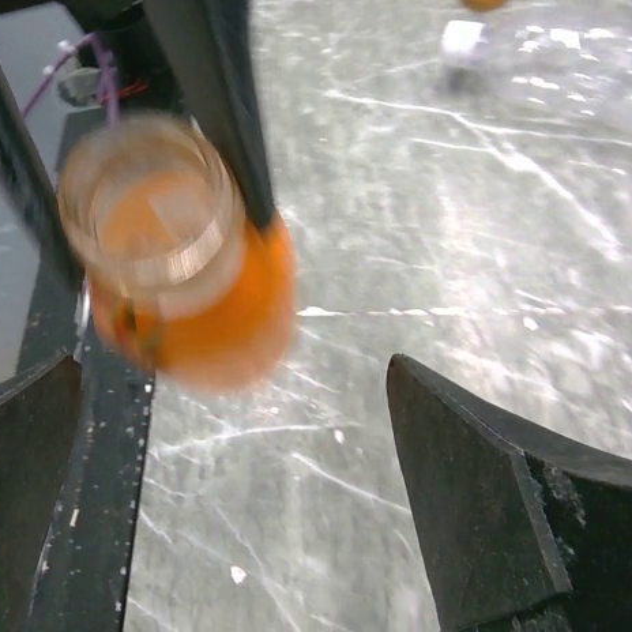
The white cap located at (461,38) width, in mm? No need to be exact. Answer in JSON. Answer: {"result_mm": 26}
Work out how far the bottle located at (602,67) is from the camera's viewpoint. Use mm. No need to be exact. Answer in JSON. Answer: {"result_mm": 393}
